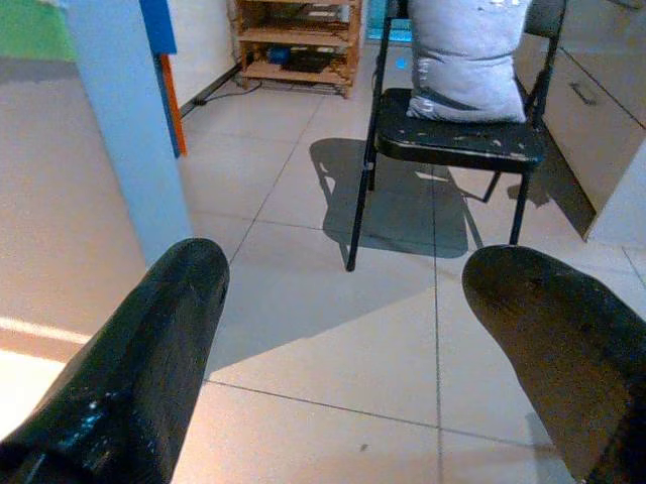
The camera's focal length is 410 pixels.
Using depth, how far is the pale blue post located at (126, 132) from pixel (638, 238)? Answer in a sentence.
Measured in 3D, the distance from the pale blue post located at (126, 132) to pixel (638, 238) is 127.7 cm.
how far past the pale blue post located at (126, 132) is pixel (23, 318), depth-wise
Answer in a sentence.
The additional distance from the camera to pixel (23, 318), beyond the pale blue post located at (126, 132), is 26.8 cm.
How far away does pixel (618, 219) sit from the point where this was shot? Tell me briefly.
The camera sees pixel (618, 219) at a depth of 110.4 cm.
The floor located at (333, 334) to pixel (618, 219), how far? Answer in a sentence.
A straight line from the floor located at (333, 334) to pixel (618, 219) would be 84.5 cm long.
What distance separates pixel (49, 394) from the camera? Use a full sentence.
The distance between the camera and pixel (49, 394) comes out to 6.0 cm.
